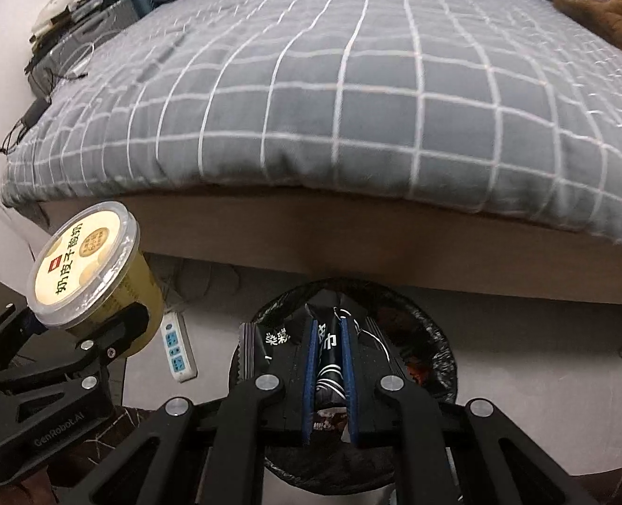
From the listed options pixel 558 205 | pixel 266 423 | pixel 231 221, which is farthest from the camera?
pixel 231 221

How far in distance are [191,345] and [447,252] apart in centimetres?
61.2

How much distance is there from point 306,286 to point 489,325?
43.8 centimetres

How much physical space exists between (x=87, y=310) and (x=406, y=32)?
28.0cm

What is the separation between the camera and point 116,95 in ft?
0.756

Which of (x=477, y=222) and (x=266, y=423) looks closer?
(x=266, y=423)

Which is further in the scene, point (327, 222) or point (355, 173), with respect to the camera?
point (327, 222)

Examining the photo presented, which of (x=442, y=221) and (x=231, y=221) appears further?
(x=231, y=221)

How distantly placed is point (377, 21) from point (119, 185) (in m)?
0.300

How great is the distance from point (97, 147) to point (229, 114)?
17.6 centimetres

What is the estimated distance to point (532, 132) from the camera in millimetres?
131

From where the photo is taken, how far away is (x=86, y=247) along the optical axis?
0.126 m

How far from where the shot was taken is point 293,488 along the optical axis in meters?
0.459

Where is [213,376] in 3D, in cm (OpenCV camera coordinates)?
(-22.6, 28.3, 59.5)

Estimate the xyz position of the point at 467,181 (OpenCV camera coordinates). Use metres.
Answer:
(0.094, -0.044, 0.153)

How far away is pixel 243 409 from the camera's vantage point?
6.3 centimetres

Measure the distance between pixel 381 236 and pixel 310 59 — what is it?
16.8 cm

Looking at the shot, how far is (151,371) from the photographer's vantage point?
24.59 inches

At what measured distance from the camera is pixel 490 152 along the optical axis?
0.463 ft

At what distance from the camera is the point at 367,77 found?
15.6 cm

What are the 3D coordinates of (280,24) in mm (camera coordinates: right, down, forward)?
(-38, -245, 240)

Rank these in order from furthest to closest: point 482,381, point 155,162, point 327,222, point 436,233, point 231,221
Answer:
point 482,381
point 231,221
point 327,222
point 436,233
point 155,162

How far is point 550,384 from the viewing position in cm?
43.0
